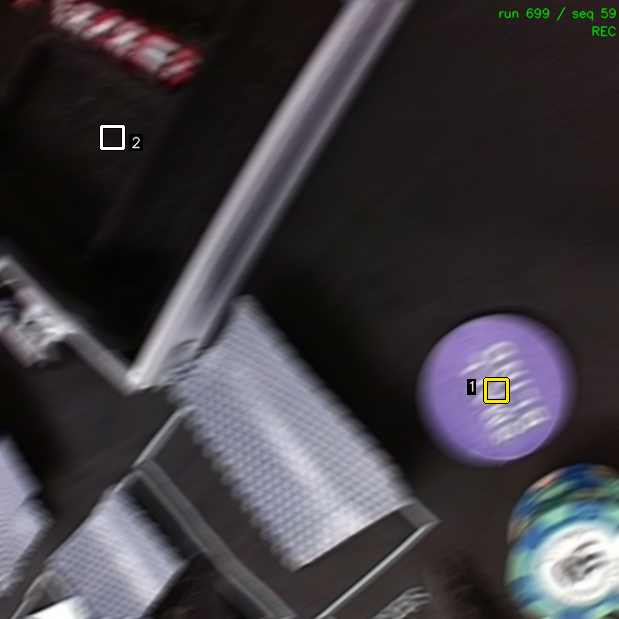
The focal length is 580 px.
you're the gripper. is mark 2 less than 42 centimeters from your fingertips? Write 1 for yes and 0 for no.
1
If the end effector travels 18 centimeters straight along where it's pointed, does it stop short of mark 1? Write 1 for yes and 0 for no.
0
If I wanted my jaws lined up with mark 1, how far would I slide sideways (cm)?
Right: 5.5 centimeters
